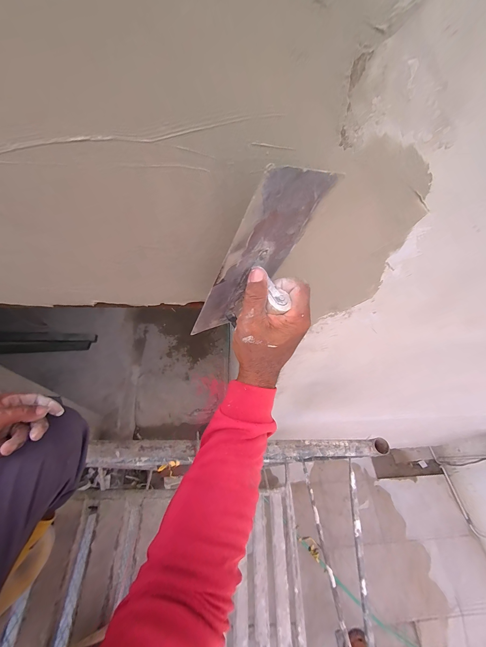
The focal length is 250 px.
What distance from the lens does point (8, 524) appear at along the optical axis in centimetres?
35.9

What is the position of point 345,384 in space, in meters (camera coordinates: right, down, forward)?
(0.370, 0.222, 0.901)

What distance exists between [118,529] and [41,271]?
589mm

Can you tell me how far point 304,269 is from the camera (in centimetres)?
35.1

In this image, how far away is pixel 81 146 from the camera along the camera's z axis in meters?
0.218

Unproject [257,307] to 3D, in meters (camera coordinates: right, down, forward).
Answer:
(0.015, -0.017, 0.259)

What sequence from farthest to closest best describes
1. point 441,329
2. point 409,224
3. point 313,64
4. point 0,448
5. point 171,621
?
point 441,329
point 0,448
point 409,224
point 171,621
point 313,64

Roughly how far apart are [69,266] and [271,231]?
0.276 metres

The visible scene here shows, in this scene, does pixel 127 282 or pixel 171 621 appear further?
pixel 127 282

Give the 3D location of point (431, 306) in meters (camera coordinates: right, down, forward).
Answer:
(0.367, -0.033, 0.486)

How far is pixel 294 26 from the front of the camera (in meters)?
0.162

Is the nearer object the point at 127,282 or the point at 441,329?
the point at 127,282

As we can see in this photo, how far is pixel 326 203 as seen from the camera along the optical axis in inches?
10.73

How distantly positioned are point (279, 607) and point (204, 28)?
1818mm

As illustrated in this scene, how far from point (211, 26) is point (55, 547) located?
35.94 inches

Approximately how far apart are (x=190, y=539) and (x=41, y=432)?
0.303 m

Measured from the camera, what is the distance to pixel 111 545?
555 millimetres

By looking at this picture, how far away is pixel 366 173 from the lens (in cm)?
25.3

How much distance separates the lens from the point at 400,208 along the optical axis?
11.45 inches

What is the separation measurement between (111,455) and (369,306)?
2.342 feet

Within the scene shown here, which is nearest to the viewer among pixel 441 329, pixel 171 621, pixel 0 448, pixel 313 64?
pixel 313 64

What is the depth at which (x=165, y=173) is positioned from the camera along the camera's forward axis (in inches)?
9.58

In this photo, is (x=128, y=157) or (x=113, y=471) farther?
(x=113, y=471)
